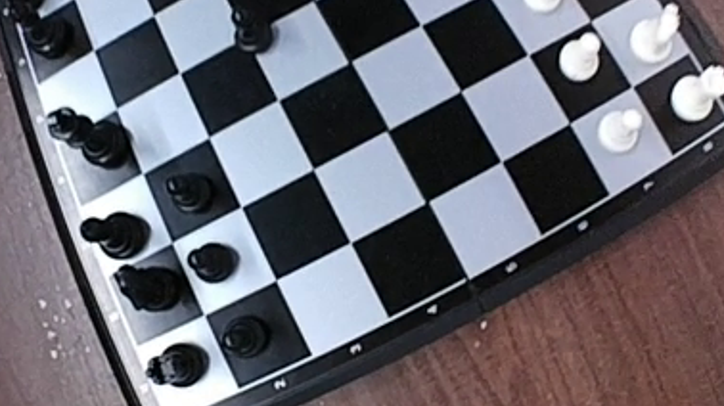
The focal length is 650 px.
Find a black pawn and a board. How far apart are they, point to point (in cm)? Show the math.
Black pawn: pixel (211, 263), depth ≈ 24.3 cm
Board: pixel (408, 167), depth ≈ 24.2 cm
Difference across the image ≈ 8.3 cm
Depth difference = 24.3 - 24.2 = 0.1 cm
Straight-line distance = √(difference across the image² + depth difference²) = √(8.3² + 0.1²) = 8.3 cm
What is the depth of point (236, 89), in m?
0.263
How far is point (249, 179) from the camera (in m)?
0.254
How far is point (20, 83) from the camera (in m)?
0.286
